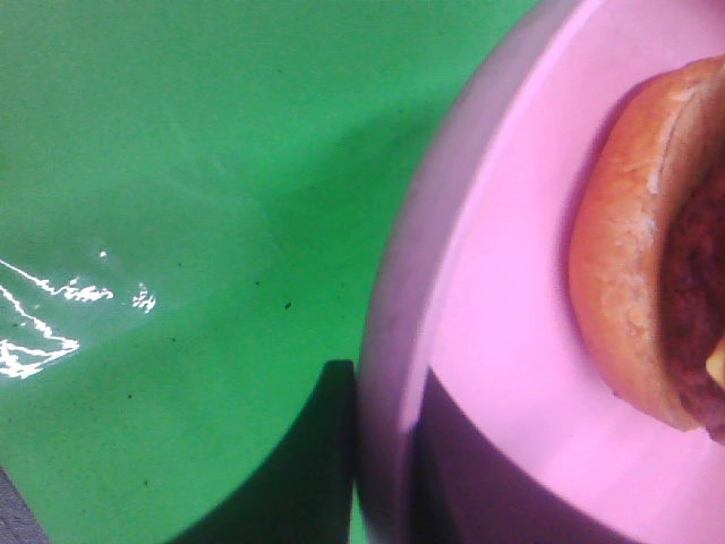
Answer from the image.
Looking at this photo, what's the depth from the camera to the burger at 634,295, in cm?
Its depth is about 13.6cm.
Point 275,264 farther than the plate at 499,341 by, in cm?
About 13.8cm further away.
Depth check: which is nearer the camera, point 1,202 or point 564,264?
Point 564,264, by the look of it.
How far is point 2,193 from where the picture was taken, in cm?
20.8cm or so.
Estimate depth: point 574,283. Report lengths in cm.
The depth is 14.8cm.
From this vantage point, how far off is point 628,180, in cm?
Point 628,180 sits about 13.7cm away.
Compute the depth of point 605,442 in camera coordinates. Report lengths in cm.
Estimated at 16.5cm.
